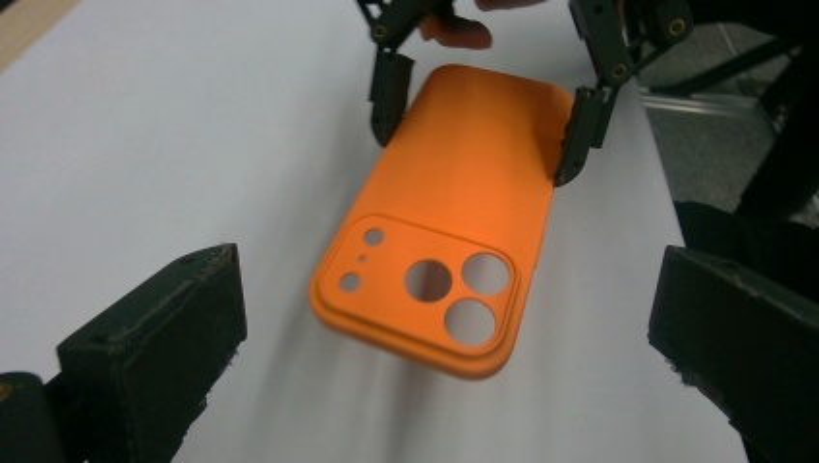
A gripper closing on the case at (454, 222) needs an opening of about 0.074 m.
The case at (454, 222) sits 0.163 m from the camera.
